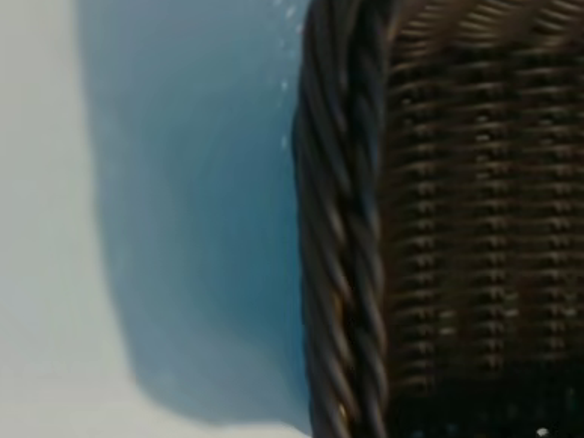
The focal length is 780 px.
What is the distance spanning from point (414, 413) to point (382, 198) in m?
0.078

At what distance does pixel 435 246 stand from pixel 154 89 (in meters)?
0.102

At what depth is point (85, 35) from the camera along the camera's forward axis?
212 millimetres

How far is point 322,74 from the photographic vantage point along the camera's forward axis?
15.8cm

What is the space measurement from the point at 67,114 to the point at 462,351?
0.492ft

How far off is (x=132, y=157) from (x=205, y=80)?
0.031 metres

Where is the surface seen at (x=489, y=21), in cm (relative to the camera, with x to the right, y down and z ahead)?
(5.7, -5.8, 23.4)

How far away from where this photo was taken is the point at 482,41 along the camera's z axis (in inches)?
9.36

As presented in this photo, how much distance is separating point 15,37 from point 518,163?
0.512 ft

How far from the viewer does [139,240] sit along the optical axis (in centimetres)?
23.5

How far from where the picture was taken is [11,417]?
0.782 ft

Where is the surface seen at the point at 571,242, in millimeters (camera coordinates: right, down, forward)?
(93, 8, 268)

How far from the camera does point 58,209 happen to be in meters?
0.224

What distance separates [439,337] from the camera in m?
0.263

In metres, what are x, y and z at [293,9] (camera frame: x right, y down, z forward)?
(0.000, -0.061, 0.230)

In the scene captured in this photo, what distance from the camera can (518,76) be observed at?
0.245m

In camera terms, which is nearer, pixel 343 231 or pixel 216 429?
pixel 343 231

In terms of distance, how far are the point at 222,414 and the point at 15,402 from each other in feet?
0.225

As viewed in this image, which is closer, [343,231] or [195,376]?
[343,231]

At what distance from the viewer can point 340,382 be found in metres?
0.165

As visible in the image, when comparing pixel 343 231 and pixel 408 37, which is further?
pixel 408 37
